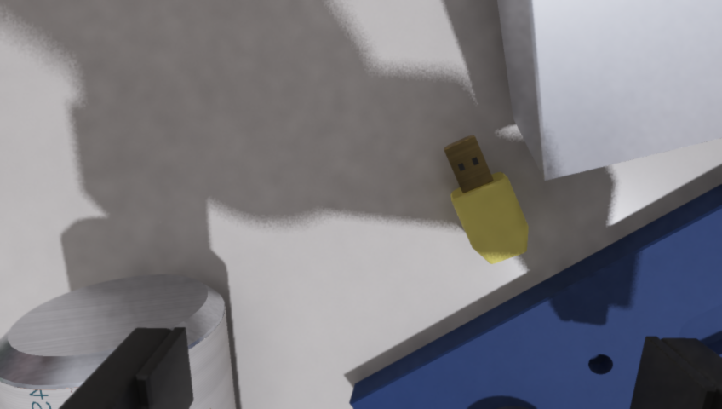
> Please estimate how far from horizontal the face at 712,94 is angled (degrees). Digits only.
28
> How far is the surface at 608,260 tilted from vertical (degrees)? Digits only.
1
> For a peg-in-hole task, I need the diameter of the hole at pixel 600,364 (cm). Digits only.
0.6
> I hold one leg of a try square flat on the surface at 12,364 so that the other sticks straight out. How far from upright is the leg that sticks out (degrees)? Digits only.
47
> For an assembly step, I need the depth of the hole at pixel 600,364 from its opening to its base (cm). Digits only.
0.4
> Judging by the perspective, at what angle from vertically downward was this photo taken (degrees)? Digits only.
17
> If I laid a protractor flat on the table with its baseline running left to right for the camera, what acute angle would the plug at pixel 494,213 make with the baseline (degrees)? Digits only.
64
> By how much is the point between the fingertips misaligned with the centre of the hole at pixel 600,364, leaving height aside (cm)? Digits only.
4.8
